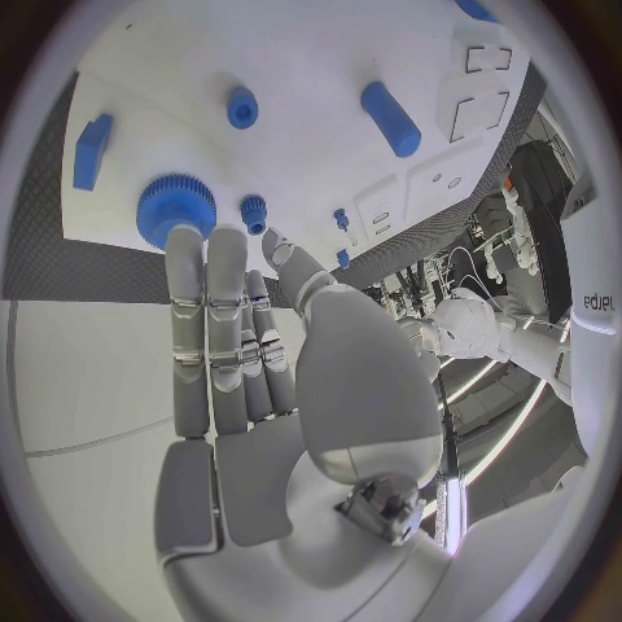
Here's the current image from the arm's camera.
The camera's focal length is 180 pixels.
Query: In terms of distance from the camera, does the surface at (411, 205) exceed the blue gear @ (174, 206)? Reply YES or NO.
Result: YES
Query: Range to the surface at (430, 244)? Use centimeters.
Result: From where the picture was taken, the surface at (430, 244) is about 42.9cm away.
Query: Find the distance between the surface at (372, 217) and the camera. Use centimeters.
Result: The surface at (372, 217) sits 20.6cm from the camera.
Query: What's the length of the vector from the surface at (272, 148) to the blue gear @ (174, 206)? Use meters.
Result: Measured point to point, the surface at (272, 148) and the blue gear @ (174, 206) are 0.072m apart.
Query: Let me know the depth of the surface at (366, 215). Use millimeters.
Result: The surface at (366, 215) lies at roughly 202mm from the camera.
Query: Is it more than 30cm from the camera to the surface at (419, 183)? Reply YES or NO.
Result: NO
